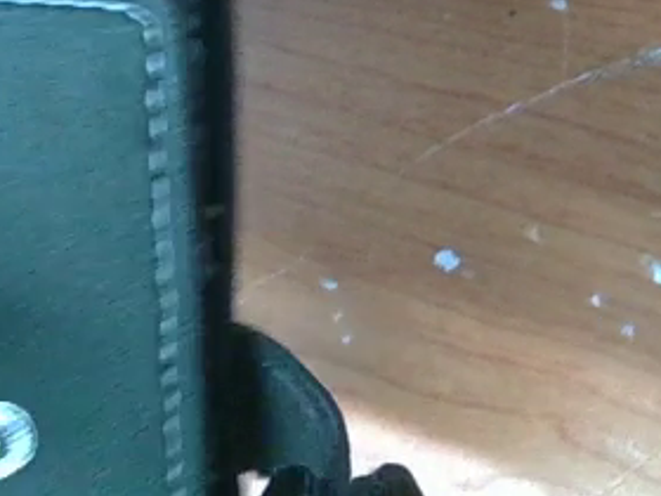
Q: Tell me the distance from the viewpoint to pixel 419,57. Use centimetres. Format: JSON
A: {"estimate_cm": 18.9}
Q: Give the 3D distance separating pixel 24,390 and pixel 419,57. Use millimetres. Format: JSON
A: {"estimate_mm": 106}
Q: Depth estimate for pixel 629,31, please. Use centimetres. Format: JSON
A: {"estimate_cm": 16.9}
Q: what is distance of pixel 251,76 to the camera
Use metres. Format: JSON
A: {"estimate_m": 0.210}
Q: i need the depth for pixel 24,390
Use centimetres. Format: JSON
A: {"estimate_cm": 12.1}
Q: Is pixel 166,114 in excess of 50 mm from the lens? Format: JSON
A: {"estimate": true}
